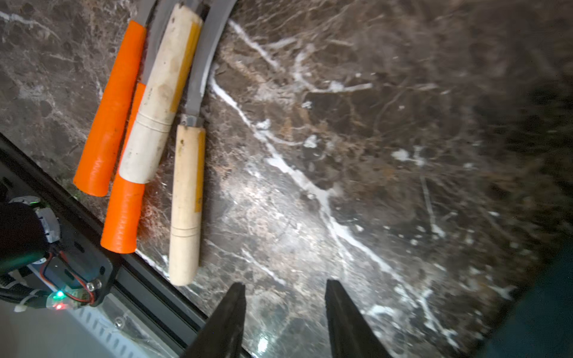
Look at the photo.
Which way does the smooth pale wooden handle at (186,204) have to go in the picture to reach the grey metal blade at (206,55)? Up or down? Up
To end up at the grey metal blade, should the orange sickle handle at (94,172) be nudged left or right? Right
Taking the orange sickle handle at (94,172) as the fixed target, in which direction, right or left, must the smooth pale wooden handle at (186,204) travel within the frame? Left
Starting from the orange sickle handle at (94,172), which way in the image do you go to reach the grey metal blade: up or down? Up
